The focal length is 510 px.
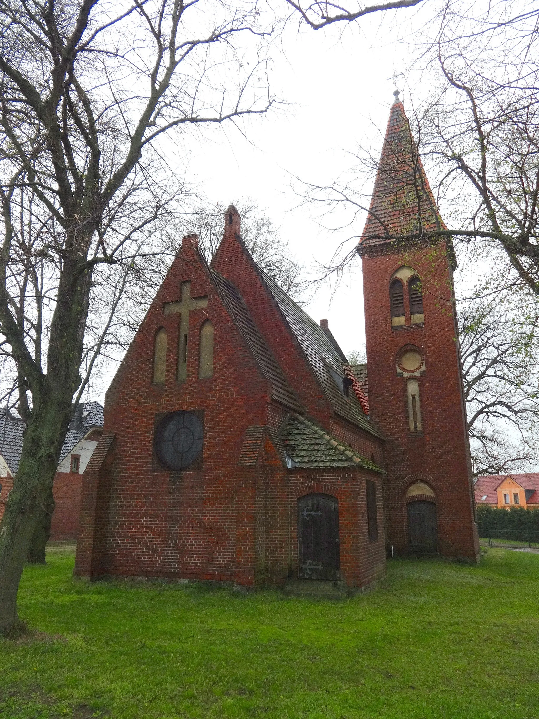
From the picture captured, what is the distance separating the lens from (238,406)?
476 inches

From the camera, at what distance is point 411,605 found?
10.1 meters

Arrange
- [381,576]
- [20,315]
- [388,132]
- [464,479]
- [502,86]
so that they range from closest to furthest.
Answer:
[502,86] → [20,315] → [381,576] → [464,479] → [388,132]

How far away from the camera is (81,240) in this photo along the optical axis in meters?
7.09

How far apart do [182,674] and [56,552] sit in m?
16.5

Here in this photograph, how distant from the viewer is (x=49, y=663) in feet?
20.7

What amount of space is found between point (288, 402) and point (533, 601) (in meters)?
7.06

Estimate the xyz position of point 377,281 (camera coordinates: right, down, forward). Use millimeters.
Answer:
(4411, -3173, 20656)

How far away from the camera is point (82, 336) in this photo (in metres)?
9.77

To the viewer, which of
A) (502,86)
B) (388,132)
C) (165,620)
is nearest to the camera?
(502,86)

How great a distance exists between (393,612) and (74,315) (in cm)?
789

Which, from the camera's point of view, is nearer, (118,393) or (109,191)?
(109,191)

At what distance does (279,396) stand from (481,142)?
696cm

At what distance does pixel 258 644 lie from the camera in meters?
7.30

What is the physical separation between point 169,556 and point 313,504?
3.63 m

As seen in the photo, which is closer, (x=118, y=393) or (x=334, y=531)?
(x=334, y=531)

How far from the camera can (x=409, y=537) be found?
17891 mm

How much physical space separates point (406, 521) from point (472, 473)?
17.2 ft

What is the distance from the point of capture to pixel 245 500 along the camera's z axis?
1085 centimetres

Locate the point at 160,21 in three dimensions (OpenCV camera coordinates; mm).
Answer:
(-1861, -5773, 8672)

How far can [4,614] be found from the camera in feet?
23.9

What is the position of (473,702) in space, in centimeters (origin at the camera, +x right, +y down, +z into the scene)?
(219, 368, 545)

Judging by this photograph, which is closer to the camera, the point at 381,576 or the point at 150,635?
the point at 150,635
